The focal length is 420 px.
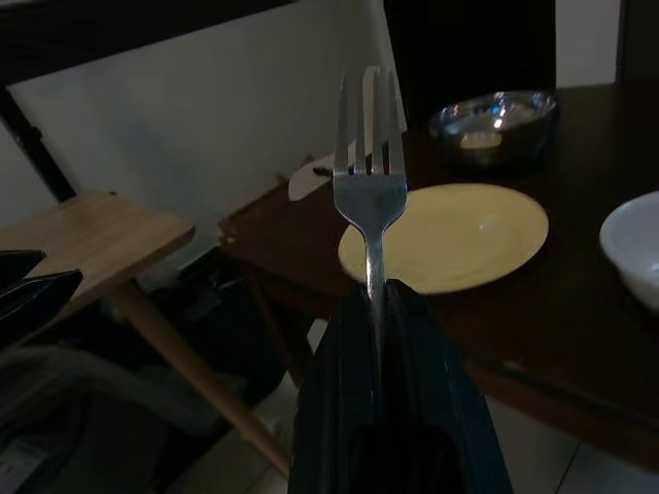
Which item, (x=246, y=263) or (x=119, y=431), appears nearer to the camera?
(x=246, y=263)

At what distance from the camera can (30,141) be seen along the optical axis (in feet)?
3.955

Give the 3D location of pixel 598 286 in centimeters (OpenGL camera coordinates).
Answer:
(19.8, -3.5, -30.8)

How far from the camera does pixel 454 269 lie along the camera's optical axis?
0.369 m

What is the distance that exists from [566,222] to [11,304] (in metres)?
0.425

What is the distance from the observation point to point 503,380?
0.289 meters

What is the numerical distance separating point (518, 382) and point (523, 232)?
0.150 m

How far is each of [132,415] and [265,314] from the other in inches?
24.10

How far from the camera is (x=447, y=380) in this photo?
0.072 metres

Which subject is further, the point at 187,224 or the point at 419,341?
the point at 187,224

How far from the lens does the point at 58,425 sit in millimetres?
824

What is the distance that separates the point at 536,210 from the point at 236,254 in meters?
0.354

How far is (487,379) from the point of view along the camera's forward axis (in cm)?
30.0

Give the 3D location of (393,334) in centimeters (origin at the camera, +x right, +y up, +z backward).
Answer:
(1.3, -1.9, -8.4)

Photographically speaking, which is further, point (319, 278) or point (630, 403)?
point (319, 278)

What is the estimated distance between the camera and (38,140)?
1.223 meters

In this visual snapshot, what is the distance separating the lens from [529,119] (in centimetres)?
49.4

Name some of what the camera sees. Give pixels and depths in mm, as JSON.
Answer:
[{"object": "fork", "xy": [371, 196], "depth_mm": 124}]
